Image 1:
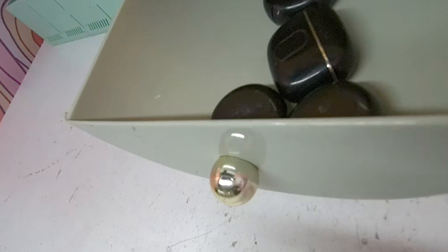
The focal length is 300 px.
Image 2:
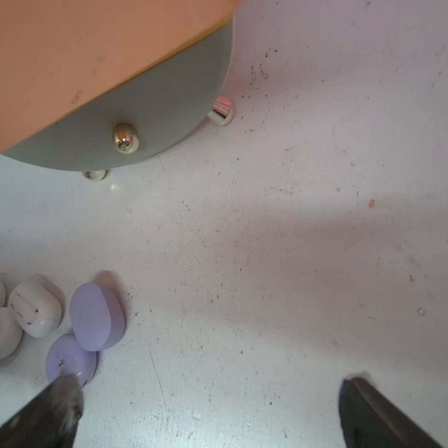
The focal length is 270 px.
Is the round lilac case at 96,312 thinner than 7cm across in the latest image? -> Yes
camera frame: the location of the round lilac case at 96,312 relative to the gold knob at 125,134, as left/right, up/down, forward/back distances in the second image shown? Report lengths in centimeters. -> Left by 2.9cm, down by 14.5cm, forward by 1.0cm
